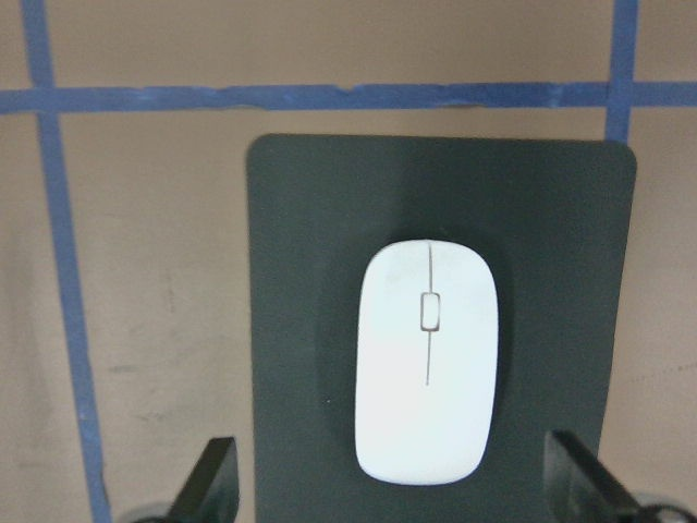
Looking at the surface at (260, 472) and the surface at (387, 40), the one further back is the surface at (260, 472).
The camera is separated from the surface at (509, 98) by 0.205 m.
In camera coordinates, the surface at (511, 32) has a depth of 0.199 m.
